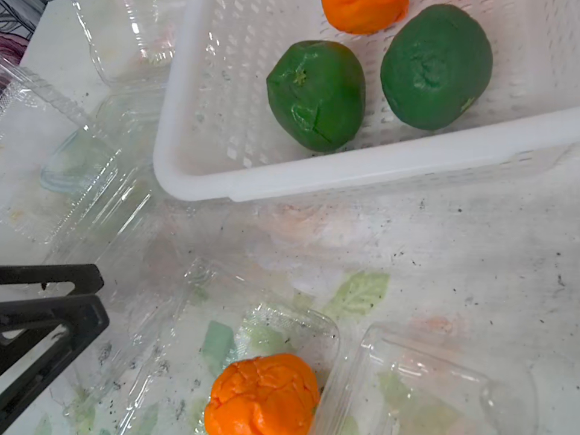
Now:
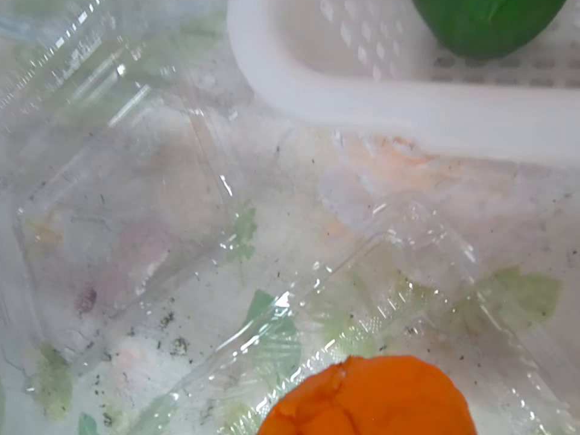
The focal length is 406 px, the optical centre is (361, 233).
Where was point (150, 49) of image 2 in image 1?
[140, 182]
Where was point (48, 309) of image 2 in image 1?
[80, 363]
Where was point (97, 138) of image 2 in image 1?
[111, 243]
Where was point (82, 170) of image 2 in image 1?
[103, 266]
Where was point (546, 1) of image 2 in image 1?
[342, 114]
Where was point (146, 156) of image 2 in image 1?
[142, 249]
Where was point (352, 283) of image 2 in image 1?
[267, 303]
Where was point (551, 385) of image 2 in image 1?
[387, 341]
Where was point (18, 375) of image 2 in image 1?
[60, 413]
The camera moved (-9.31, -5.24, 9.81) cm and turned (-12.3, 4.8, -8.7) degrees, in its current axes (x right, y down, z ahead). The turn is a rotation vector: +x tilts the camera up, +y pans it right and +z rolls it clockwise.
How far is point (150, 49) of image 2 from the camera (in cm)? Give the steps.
In image 1: (140, 182)
Lens distortion: small, but non-square pixels can throw off triangulation
Depth ≈ 25.9 cm
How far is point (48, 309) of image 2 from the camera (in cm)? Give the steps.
In image 1: (80, 363)
Lens distortion: small, but non-square pixels can throw off triangulation
Depth ≈ 24.3 cm
